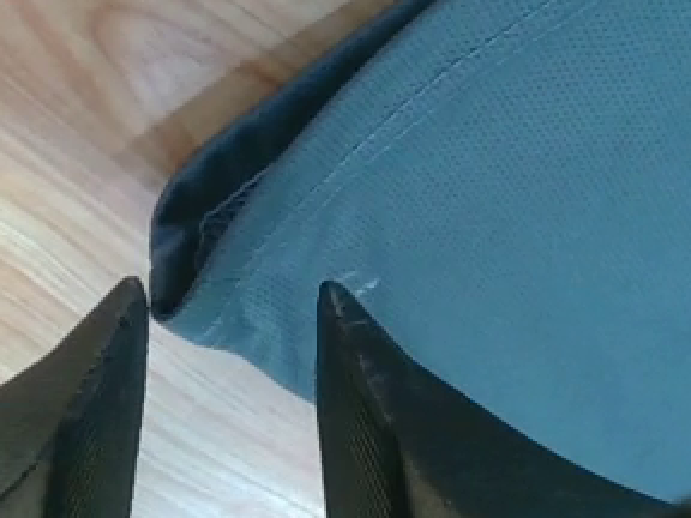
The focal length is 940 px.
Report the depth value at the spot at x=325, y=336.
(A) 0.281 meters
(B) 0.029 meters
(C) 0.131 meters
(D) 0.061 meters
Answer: C
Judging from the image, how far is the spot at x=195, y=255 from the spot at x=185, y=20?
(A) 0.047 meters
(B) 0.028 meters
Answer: A
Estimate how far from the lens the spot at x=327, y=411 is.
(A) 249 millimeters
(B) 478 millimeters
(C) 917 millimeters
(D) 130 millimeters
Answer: D
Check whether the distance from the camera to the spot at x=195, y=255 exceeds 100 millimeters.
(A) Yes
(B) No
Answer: A
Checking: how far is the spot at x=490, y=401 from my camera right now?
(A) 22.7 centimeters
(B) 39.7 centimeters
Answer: A
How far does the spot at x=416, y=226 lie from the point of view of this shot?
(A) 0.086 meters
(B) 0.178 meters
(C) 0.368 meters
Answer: B
